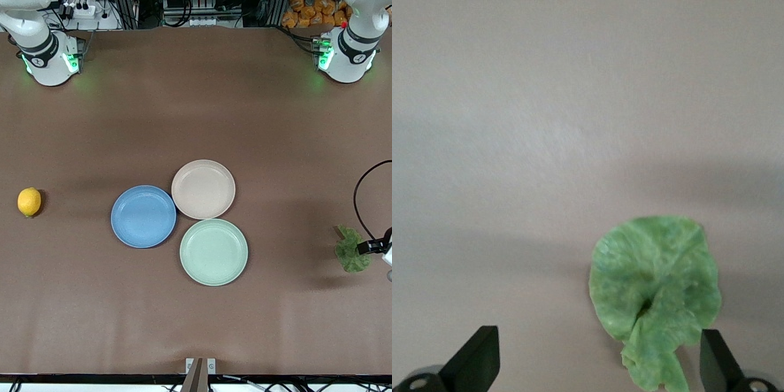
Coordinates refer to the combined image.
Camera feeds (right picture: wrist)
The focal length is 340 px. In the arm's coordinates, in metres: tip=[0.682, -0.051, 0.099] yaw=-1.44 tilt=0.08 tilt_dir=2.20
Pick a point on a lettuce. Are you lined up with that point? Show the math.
Lettuce: at (648, 353)
Where the gripper would land: (618, 281)
Error right in the picture ≈ 0.022 m
Error up in the picture ≈ -0.057 m
Picture right, in the arm's axes = (cos(yaw), sin(yaw)) = (cos(-1.44), sin(-1.44)) = (0.130, -0.991)
Picture up, in the arm's axes = (-sin(yaw), cos(yaw)) = (0.991, 0.130)
Move = error right × picture right + error up × picture up = 0.022 × (0.130, -0.991) + (-0.057) × (0.991, 0.130) = (-0.054, -0.029) m
New position = tip + move = (0.682, -0.051) + (-0.054, -0.029) = (0.628, -0.080) m
Distance to move = √((-0.054)² + (-0.029)²) = 0.061 m
Lined up (within 0.02 m)? 0.061 ≥ 0.02, so no
